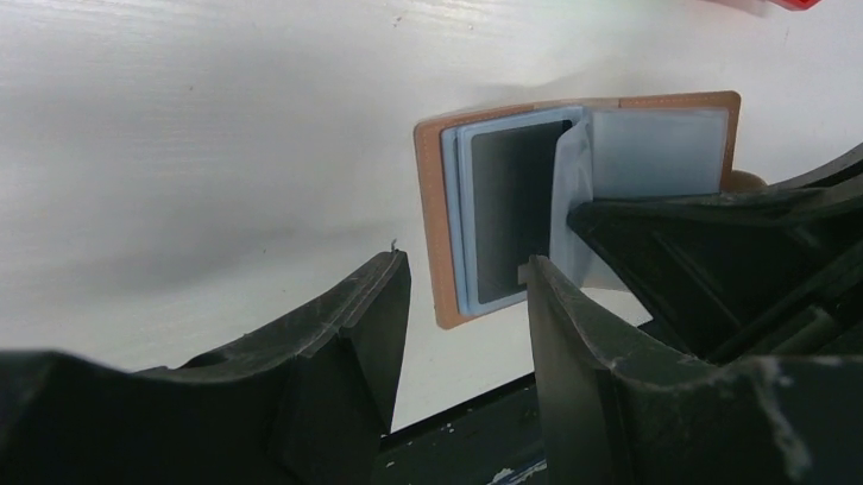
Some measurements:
Operator: Gripper aimed at the card holder at column 498, row 167, within 2.5 cm? True or false?
Robot: false
Operator: How far is the card holder at column 498, row 167 from where the picture was taken, in cm?
Robot: 24 cm
